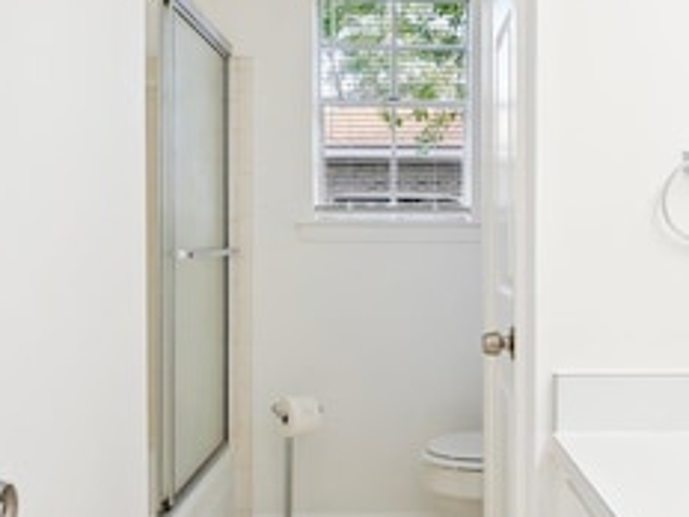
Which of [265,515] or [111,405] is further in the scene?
[265,515]

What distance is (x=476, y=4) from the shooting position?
3.29 metres

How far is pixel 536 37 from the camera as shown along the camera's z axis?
145 cm

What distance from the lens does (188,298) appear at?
2.74 m

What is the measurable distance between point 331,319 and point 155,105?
120 cm

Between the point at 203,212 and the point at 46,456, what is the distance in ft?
5.82

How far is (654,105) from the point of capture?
4.72 feet

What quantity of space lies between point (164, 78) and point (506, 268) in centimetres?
112

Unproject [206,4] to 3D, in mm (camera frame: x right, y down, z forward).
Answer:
(-502, -953, 3261)

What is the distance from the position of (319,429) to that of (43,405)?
2166mm

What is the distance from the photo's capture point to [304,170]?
10.7ft

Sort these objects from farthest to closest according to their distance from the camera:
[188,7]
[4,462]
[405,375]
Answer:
[405,375] → [188,7] → [4,462]

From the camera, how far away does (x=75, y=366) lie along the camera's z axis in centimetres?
128

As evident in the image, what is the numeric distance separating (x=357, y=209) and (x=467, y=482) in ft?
3.91

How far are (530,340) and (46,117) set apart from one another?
2.79 ft

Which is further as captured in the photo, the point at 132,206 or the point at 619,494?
the point at 132,206

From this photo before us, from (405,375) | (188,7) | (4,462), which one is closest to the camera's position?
(4,462)

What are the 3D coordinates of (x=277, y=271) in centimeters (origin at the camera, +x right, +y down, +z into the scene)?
(-24, 5, 328)

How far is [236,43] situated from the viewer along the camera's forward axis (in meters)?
3.25

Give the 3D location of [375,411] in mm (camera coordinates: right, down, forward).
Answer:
(132, 578, 3273)

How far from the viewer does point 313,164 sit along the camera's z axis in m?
3.29

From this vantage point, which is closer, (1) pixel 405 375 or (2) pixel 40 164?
(2) pixel 40 164

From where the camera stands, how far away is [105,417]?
1.40m
